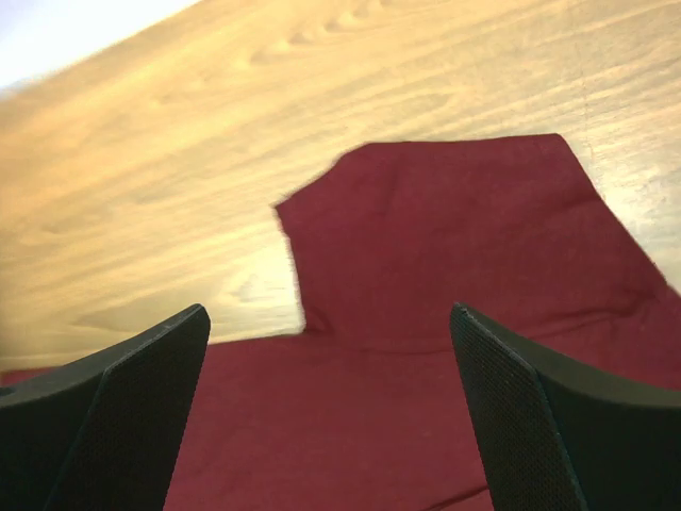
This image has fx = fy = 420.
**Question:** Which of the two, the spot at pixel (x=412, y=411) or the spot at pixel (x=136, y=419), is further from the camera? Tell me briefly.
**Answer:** The spot at pixel (x=412, y=411), by depth.

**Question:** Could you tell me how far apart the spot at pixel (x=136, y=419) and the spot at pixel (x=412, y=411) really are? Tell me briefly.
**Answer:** Straight line: 22.2 cm.

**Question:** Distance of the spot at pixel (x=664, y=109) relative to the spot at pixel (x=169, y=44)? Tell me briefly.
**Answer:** Close to 35.1 cm.

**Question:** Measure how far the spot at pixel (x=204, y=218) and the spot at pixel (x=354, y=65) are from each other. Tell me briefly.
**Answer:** Looks like 16.4 cm.

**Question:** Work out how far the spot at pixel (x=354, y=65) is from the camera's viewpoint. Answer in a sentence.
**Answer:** I'd say 28.7 cm.

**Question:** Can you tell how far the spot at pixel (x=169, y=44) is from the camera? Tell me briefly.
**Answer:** Estimated at 33.8 cm.

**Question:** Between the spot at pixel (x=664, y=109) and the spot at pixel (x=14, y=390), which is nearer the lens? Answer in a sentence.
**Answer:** The spot at pixel (x=14, y=390) is closest.

